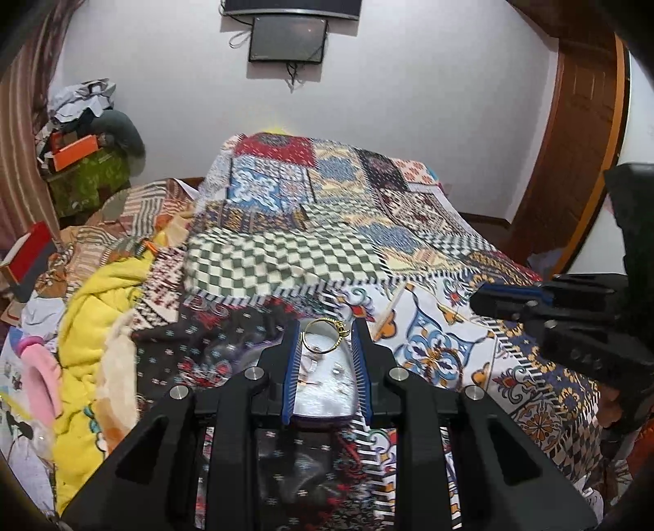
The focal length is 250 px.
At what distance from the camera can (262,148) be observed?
0.65 metres

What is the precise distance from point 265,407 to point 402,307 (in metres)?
0.23

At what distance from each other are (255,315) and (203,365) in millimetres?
79

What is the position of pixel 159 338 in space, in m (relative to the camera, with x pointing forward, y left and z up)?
(0.206, 0.172, -0.077)

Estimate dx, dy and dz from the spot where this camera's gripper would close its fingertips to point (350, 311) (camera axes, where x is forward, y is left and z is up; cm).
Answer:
(13.4, -2.4, -1.7)

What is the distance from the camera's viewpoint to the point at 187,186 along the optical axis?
81.7cm

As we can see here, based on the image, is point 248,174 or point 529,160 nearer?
point 248,174

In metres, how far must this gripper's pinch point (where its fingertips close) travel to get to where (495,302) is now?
0.11

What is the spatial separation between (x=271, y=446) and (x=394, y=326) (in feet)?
0.56

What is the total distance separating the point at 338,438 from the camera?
0.17 m

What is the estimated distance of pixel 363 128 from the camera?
1.36 meters

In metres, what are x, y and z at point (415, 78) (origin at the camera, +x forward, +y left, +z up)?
(1.154, -0.530, 1.125)

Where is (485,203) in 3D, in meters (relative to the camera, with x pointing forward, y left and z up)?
(1.852, -1.378, 0.528)

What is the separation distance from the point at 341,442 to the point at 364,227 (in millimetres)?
357

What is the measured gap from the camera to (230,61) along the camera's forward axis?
96.5 cm

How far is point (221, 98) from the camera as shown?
3.613 feet

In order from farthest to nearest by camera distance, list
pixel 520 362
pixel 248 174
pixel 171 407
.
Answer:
pixel 248 174 → pixel 520 362 → pixel 171 407

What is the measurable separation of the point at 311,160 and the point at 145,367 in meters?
0.67

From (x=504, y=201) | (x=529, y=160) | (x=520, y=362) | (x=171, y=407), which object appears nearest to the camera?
(x=171, y=407)

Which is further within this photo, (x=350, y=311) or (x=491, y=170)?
(x=491, y=170)

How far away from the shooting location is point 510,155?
1.55 metres

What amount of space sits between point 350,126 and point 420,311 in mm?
1388

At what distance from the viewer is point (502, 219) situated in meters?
1.98

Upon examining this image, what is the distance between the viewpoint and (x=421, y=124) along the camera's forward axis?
1367 millimetres

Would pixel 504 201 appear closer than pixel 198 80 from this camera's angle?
No

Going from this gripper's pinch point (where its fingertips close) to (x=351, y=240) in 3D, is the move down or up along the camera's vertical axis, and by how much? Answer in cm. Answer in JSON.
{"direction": "up", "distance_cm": 6.7}

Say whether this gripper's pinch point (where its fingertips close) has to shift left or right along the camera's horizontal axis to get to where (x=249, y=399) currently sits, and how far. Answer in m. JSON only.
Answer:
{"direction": "left", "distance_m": 0.024}
